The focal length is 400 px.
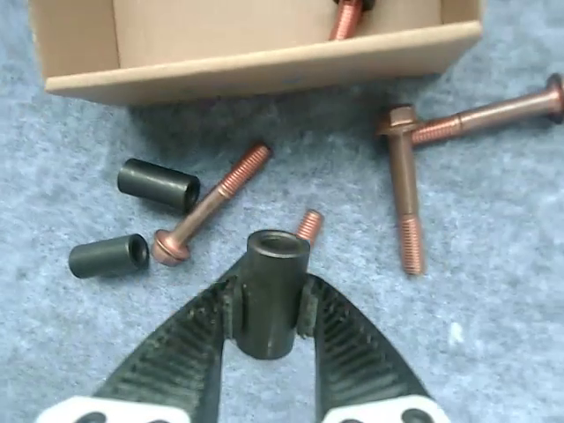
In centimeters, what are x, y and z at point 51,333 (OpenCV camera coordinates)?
(-13.5, 6.8, 22.4)

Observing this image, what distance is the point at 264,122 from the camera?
0.187 metres

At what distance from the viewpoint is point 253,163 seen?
0.185 metres

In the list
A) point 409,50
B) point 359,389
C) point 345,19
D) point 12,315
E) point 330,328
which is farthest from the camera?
point 12,315

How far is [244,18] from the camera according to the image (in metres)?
0.180

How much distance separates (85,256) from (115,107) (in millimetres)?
76

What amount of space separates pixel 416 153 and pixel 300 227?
0.203ft

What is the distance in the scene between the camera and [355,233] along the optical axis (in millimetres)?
187

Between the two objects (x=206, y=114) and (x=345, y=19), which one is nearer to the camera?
(x=345, y=19)

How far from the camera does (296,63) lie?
13.3cm

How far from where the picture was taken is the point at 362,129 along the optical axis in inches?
7.08

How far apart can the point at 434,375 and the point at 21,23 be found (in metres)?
0.271

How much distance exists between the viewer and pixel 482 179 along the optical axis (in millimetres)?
173

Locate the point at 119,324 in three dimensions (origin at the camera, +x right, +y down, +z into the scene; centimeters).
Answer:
(-9.3, 6.1, 21.6)

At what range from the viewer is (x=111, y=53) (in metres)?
0.186

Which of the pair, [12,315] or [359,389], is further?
[12,315]

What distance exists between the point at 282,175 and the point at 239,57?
2.67 inches

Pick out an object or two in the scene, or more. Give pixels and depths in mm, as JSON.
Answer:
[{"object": "bolt", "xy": [345, 17], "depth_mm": 161}, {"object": "cardboard box", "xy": [263, 65], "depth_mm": 133}, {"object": "black sleeve", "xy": [269, 286], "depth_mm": 111}]
